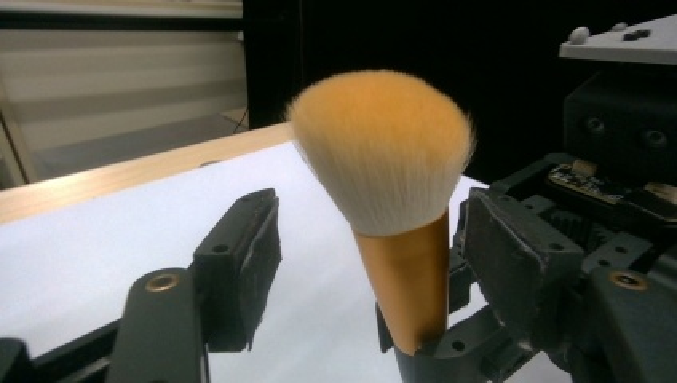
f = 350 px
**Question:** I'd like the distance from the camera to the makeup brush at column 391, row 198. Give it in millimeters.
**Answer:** 65 millimeters, roughly.

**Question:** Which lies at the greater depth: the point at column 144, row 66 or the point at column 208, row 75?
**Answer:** The more distant is the point at column 208, row 75.

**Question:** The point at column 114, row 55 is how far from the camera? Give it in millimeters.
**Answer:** 1272 millimeters from the camera.

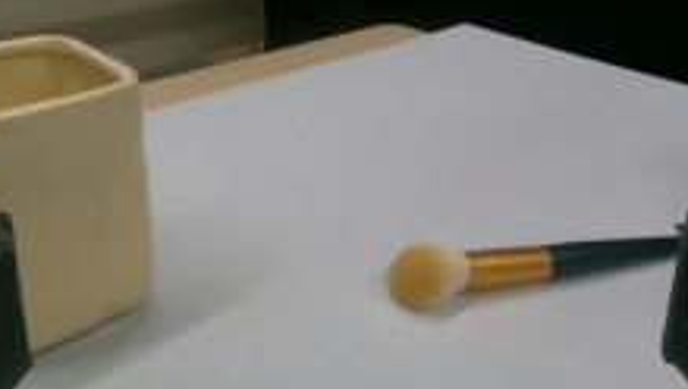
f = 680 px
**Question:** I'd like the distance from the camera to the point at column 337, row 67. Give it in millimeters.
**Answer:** 604 millimeters, roughly.

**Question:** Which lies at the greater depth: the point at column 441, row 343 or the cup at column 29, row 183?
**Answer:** The more distant is the point at column 441, row 343.

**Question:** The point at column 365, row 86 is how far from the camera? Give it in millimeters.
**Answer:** 571 millimeters from the camera.

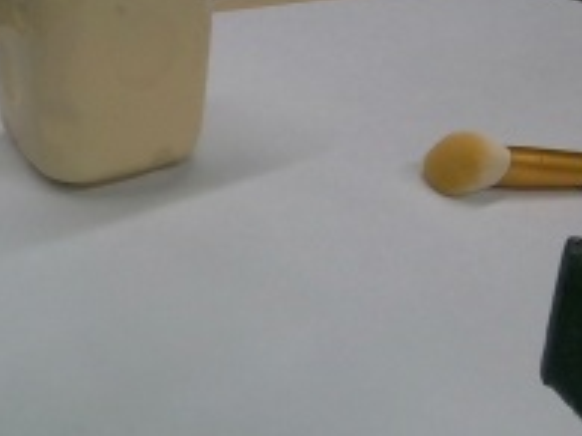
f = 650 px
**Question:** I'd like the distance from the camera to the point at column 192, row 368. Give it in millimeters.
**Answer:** 204 millimeters, roughly.

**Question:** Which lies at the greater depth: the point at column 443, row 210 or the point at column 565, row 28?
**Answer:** The more distant is the point at column 565, row 28.

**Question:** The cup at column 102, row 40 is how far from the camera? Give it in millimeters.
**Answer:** 242 millimeters from the camera.

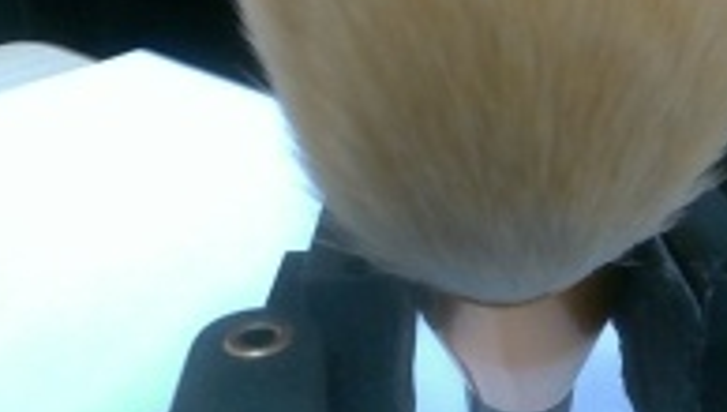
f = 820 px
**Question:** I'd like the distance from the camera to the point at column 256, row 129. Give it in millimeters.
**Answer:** 529 millimeters, roughly.

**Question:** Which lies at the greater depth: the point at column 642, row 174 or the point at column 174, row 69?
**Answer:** The more distant is the point at column 174, row 69.

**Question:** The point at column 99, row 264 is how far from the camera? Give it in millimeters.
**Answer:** 373 millimeters from the camera.

